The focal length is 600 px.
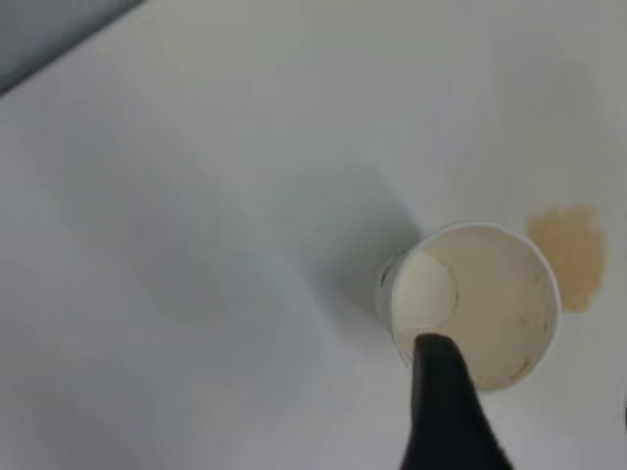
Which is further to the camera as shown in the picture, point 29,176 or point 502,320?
point 29,176

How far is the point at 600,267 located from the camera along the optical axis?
0.440 metres

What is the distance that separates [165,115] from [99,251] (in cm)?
9.9

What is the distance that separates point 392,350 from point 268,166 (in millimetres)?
153

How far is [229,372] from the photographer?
0.402 m

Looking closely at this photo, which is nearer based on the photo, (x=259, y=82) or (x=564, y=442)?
(x=259, y=82)

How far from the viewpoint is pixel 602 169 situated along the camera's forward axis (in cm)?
44.1

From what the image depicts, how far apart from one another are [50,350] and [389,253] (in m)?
0.231

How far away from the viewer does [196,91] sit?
0.400 m

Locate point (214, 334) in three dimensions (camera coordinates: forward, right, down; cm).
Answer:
(40.1, -7.1, 6.2)

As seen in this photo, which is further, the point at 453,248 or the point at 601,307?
the point at 601,307

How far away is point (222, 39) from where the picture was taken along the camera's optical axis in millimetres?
403

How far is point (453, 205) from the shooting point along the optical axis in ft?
1.393

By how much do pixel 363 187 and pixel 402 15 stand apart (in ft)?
0.405

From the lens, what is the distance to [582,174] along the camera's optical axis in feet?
1.441

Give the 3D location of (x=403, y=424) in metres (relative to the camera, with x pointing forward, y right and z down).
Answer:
(0.419, 0.058, 0.127)

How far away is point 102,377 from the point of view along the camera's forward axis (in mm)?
391

